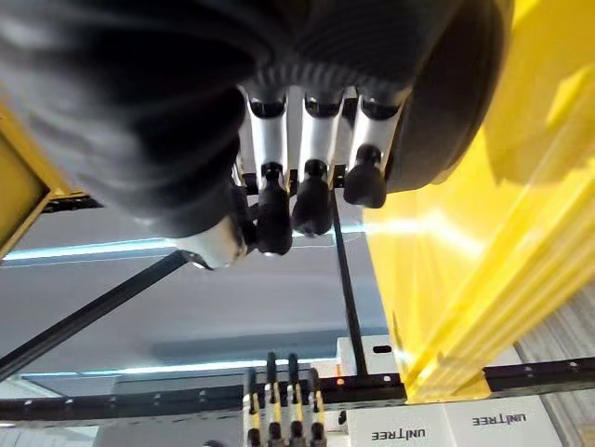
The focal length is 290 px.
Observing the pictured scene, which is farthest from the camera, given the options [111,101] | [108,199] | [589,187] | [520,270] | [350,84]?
[520,270]

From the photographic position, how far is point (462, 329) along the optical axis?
0.887ft

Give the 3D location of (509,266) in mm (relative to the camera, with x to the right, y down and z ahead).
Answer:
(155, 20, 201)

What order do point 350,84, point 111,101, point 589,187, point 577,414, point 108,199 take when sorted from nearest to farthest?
point 111,101 → point 108,199 → point 350,84 → point 589,187 → point 577,414

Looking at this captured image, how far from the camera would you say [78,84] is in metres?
0.05

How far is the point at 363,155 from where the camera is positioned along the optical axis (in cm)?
12.9

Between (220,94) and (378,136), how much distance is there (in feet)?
0.27

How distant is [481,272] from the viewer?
0.749ft

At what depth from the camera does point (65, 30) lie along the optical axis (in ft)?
0.15

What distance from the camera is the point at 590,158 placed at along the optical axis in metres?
0.14

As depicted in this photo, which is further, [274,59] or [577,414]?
[577,414]

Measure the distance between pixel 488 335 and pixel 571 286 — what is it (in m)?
0.09

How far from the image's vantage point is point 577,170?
0.482 ft

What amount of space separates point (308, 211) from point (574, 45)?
0.14m

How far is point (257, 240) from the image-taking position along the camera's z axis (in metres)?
0.12

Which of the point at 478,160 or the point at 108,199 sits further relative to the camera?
the point at 478,160

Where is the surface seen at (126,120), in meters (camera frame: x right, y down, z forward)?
(-0.029, -0.021, 0.054)

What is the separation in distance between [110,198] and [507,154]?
218 mm

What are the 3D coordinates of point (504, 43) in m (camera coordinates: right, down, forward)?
(0.131, -0.115, 0.172)

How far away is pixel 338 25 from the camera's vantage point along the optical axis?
8.3 cm

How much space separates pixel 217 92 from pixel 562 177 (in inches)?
7.42

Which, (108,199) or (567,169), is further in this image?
(567,169)
